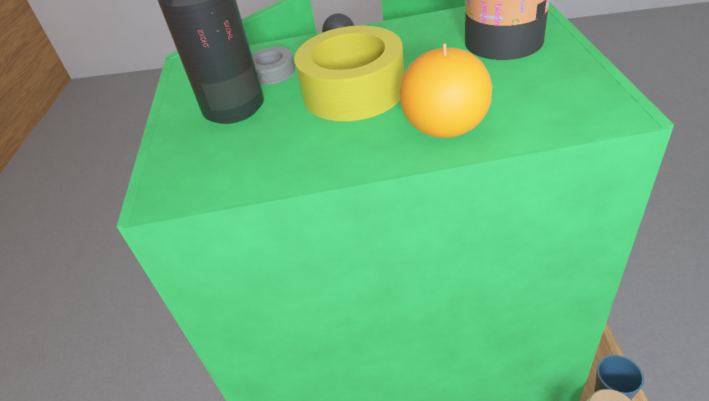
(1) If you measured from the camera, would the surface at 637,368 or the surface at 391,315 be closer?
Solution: surface at 391,315
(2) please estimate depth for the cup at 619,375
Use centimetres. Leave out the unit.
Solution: 85.5
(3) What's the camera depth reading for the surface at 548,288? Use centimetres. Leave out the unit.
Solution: 59.9
